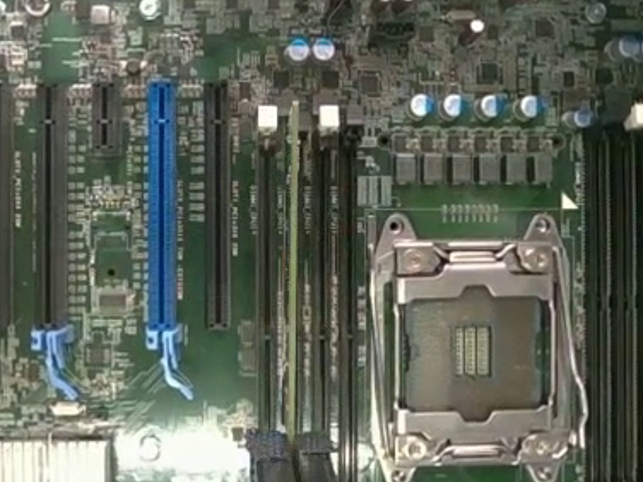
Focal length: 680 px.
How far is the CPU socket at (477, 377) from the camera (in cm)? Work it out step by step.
Physical size ≈ 8.4 cm
Edges: (474, 241), (479, 463)
Size in pixels = √((479 − 474)² + (463 − 241)²) = 222 px
Depth = focal length × physical size / size in pixels = 680 × 8.4 / 222 = 25.7 cm
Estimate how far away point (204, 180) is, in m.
0.255
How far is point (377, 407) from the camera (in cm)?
25.5
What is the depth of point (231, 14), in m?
0.258
